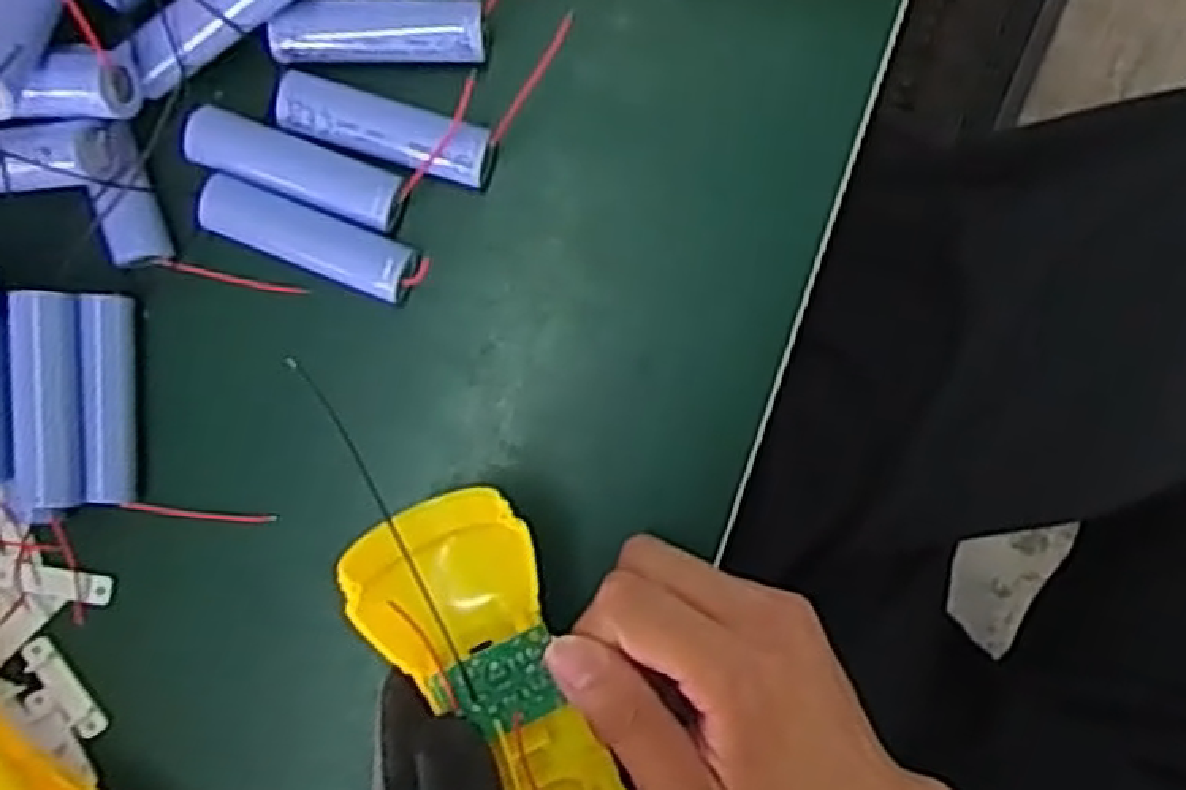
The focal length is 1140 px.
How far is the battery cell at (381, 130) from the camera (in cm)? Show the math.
Edge pixels: (275, 96), (487, 161)
True size ≈ 7.0 cm
Size in the image = √((487 - 275)² + (161 - 96)²) = 222 px
Depth = focal length × true size / size in the image = 1140 × 7.0 / 222 = 35.9 cm
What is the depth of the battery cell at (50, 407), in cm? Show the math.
Edge pixels: (43, 291), (48, 519)
True size ≈ 6.8 cm
Size in the image = √((48 - 43)² + (519 - 291)²) = 228 px
Depth = focal length × true size / size in the image = 1140 × 6.8 / 228 = 34.0 cm
